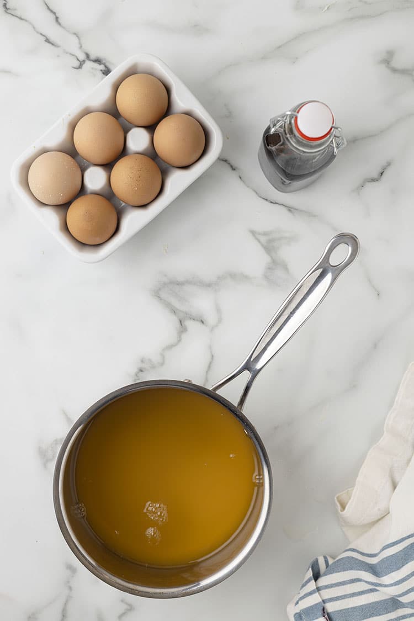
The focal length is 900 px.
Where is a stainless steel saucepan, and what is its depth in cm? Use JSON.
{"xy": [264, 483], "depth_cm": 68.3}
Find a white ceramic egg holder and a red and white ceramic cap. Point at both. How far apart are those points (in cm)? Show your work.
White ceramic egg holder: at (132, 145), depth ~ 74.4 cm
Red and white ceramic cap: at (314, 121), depth ~ 67.2 cm
Difference in the image plane ~ 14.2 cm
Depth difference = 74.4 - 67.2 = 7.2 cm
Total distance = sqrt(difference in the image plane**2 + depth difference**2) = sqrt(14.2**2 + 7.2**2) = 15.9 cm
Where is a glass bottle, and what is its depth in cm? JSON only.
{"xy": [300, 145], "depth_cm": 70.3}
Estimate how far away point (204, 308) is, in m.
0.78
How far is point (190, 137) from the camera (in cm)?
72.0
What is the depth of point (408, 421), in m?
0.77
